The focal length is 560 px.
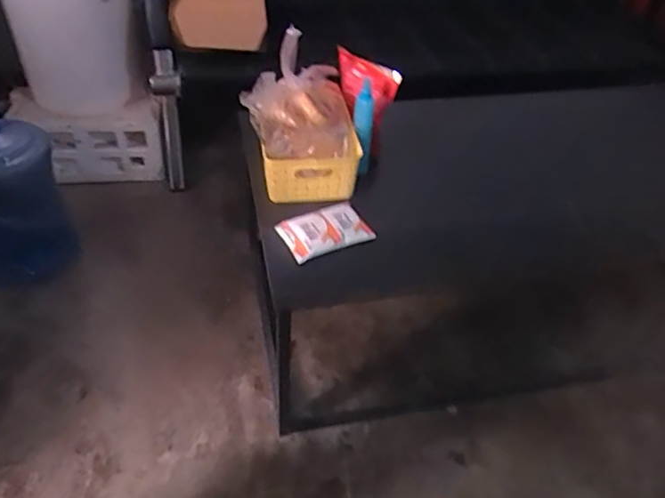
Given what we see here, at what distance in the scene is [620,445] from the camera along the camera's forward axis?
124.5 centimetres

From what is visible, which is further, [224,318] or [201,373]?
[224,318]

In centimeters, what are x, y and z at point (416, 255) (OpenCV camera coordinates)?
(19.6, 1.5, 131.6)

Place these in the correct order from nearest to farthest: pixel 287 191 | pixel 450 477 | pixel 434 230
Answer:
pixel 287 191 → pixel 450 477 → pixel 434 230

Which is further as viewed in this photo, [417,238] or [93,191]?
[93,191]

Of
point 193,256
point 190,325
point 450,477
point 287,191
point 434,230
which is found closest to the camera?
point 287,191

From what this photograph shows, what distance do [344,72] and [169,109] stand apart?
0.719 metres

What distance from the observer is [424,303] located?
1464 mm

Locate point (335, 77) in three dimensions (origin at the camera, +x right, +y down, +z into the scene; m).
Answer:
(0.006, -0.362, 1.168)

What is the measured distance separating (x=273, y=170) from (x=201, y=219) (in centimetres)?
72.9

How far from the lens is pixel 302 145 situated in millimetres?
1028

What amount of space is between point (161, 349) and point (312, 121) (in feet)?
2.385

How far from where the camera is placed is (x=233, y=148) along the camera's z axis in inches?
67.20

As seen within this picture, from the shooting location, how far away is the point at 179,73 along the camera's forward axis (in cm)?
155.3

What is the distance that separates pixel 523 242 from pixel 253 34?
3.249ft

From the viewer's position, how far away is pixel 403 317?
1.492m

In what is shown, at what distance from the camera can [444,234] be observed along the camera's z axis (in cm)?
128.8

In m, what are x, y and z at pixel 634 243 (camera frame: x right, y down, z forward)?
(0.647, -0.013, 1.209)

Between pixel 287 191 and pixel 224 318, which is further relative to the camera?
pixel 224 318

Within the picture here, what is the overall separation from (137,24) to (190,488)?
1293 mm

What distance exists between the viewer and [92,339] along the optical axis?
1378mm

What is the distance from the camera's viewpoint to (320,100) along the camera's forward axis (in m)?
1.053

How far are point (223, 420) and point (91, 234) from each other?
74.8cm
